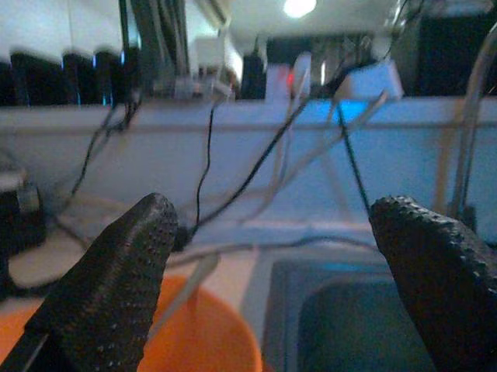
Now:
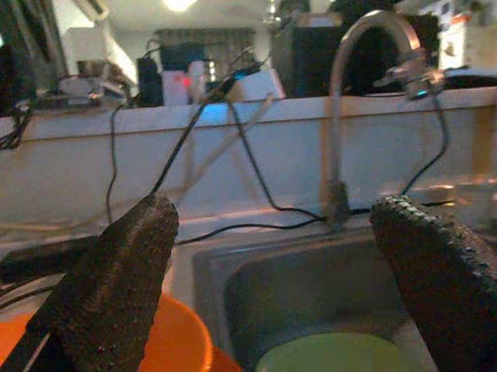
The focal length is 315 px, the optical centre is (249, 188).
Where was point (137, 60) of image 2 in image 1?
[244, 57]
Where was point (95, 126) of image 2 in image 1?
[196, 117]
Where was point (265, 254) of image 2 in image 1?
[355, 277]
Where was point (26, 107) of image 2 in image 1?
[138, 94]
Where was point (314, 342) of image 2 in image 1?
out of view
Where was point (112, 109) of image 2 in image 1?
[213, 101]
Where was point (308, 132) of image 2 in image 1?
[428, 141]
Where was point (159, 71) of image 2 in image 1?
[265, 69]
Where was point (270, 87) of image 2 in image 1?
[386, 85]
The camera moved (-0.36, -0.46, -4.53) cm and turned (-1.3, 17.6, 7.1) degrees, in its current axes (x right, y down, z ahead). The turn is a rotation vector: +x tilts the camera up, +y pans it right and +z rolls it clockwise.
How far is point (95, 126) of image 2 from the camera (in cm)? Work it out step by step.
In image 1: (196, 117)
Lens distortion: small
Without the rotation = (196, 117) rotated by (1.3, -17.6, -7.1) degrees = (77, 115)
Shift in x = 77 - 95 = -18 px
Pixels from centre = 77 - 249 = -172 px
Depth = (focal length * move right - pixels from centre * move ahead) / shift = (315 * (-0.36) - (-172) * (-4.53)) / (-18) = (-113.4 - 779.16) / (-18) = -892.56 / (-18) = 49.6 cm
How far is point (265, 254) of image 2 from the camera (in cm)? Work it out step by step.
In image 1: (355, 277)
Lens distortion: small
Without the rotation = (355, 277) rotated by (1.3, -17.6, -7.1) degrees = (263, 257)
Shift in y = 257 - 254 = 3 px, too small to triangulate
Depth by eye ~ 49.0 cm
